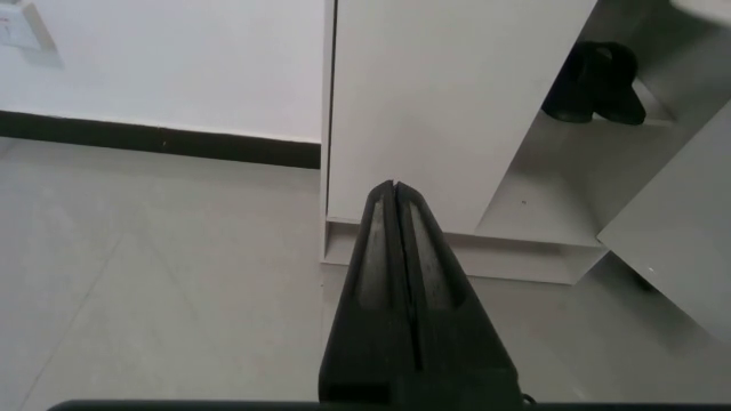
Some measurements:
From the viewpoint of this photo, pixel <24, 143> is 71 centimeters away.
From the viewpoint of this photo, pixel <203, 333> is 51 centimeters away.
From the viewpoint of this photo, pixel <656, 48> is 49 centimeters away.
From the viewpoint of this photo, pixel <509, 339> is 57 centimeters away.
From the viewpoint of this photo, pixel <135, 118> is 67 centimeters away.
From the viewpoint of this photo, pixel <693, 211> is 43 centimeters away.
